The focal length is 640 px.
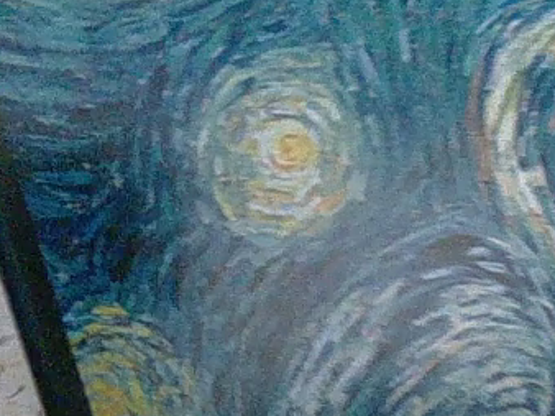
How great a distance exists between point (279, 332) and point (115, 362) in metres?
0.019

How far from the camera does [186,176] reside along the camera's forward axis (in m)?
0.074

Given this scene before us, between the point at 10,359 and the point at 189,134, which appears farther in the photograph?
the point at 10,359

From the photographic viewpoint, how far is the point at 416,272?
3.21 inches

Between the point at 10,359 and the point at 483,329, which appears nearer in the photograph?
the point at 483,329

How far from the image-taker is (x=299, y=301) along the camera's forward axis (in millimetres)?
77

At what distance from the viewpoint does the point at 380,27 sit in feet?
0.268

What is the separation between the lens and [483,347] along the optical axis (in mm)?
84

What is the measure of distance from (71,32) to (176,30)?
11 mm

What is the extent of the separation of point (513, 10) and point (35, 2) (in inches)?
2.36

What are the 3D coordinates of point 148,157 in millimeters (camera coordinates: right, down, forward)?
(-14, -5, 72)

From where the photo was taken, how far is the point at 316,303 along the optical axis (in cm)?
7.8

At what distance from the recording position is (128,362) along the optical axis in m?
0.071

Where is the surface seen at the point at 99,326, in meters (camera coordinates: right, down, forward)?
(-0.019, 0.013, 0.070)

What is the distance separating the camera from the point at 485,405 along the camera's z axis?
0.083m

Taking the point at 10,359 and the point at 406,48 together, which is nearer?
the point at 406,48

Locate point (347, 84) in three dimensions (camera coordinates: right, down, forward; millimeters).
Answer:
(9, -15, 80)

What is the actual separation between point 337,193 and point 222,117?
1.6 centimetres

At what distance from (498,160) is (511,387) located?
0.031m

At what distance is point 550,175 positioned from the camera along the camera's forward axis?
0.089 metres
